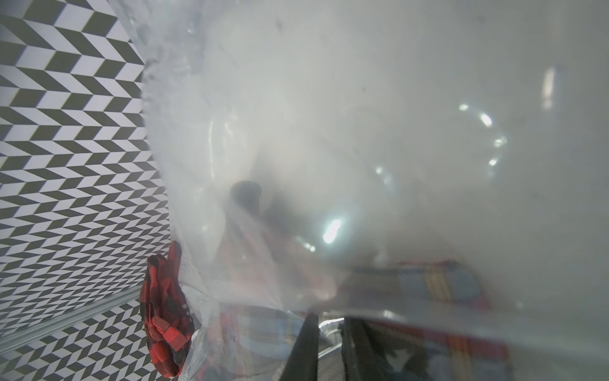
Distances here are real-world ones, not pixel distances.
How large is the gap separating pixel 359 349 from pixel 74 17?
36.3 cm

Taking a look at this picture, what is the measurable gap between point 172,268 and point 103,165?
7.96 inches

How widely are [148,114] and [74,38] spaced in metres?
0.088

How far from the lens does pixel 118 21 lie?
0.235 m

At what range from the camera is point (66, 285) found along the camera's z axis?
49.6 cm

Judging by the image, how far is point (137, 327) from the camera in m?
0.690

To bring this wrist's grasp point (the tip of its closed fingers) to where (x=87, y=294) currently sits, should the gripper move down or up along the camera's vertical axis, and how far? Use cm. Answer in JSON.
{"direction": "down", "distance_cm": 20.2}

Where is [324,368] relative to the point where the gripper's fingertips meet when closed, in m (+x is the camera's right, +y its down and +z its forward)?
(0.007, 0.023, 0.001)

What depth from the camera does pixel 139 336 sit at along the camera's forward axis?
0.687 meters

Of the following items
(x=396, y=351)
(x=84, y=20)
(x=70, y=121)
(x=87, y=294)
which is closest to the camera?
(x=396, y=351)

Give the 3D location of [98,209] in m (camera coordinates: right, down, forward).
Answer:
(-0.390, 0.027, 0.396)

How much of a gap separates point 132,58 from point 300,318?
0.345 meters

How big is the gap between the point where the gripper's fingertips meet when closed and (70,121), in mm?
391

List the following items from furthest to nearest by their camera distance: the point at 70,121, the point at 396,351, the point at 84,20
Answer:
the point at 70,121, the point at 84,20, the point at 396,351

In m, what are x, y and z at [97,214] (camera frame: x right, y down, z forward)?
(-0.400, 0.037, 0.404)

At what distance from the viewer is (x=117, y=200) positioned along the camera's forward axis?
408mm

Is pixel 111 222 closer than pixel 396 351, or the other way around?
pixel 396 351

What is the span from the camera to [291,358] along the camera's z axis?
0.212ft

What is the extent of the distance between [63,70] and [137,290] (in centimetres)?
66.1

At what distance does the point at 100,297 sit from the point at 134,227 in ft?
1.085

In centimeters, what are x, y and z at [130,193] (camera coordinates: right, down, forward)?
(-34.4, 0.0, 41.1)

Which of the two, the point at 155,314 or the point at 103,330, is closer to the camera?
the point at 155,314

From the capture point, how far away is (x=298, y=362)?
0.063m

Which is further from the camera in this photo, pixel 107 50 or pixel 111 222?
pixel 111 222

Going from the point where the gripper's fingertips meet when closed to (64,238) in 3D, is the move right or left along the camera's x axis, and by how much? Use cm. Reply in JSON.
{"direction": "left", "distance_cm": 46.1}

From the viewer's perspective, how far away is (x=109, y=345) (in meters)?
0.641

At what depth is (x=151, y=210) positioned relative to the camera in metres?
0.471
